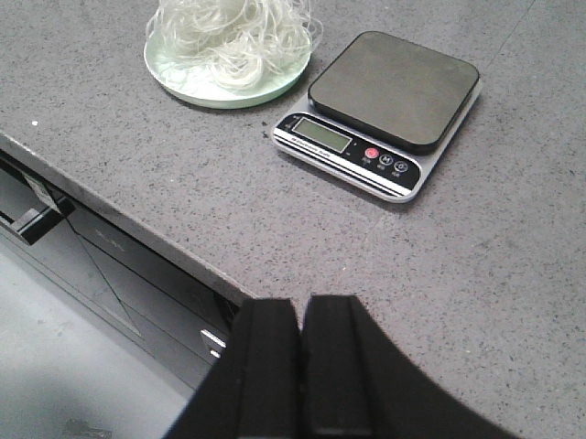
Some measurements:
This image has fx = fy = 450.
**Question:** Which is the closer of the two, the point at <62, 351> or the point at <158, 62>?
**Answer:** point at <158, 62>

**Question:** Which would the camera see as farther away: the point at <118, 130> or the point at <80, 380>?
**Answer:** point at <80, 380>

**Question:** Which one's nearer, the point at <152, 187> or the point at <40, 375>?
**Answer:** point at <152, 187>

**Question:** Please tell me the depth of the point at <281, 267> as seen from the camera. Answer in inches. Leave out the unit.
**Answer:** 14.3

